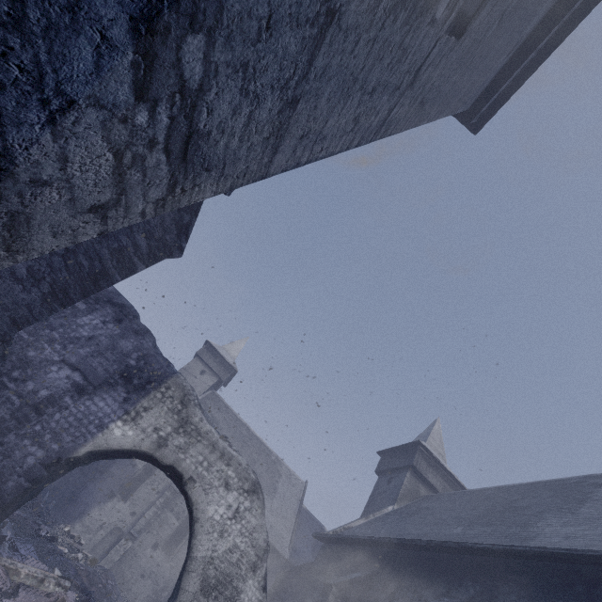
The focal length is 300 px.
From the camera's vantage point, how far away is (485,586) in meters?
7.82

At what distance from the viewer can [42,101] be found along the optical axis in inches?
42.0

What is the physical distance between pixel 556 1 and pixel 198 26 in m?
10.6

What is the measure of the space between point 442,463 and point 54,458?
835 inches

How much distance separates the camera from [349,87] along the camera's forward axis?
266 cm

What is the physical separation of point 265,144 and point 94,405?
5.96m

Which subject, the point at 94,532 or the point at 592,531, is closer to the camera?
the point at 592,531

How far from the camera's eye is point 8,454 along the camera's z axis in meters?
4.90

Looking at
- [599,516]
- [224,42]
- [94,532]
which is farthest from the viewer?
[94,532]

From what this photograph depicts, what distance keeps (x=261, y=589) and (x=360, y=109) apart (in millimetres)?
7218

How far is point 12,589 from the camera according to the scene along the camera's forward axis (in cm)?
623

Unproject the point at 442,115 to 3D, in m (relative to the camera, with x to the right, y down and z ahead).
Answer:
(3.19, -4.19, 6.78)

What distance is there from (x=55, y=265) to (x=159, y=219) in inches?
65.1

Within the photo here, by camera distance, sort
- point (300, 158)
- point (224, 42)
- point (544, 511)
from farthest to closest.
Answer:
1. point (544, 511)
2. point (300, 158)
3. point (224, 42)

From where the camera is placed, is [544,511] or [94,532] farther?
[94,532]

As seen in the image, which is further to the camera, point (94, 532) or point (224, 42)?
point (94, 532)

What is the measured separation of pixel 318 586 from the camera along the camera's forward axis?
13.0 meters

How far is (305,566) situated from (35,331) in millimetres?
15498

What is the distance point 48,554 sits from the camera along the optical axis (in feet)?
30.6

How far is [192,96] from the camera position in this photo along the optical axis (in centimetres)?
152

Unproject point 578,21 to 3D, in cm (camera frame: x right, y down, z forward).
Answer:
(750, -755, 812)

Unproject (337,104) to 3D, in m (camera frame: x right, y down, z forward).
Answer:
(0.33, -1.77, 2.72)

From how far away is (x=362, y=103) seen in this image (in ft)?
10.2
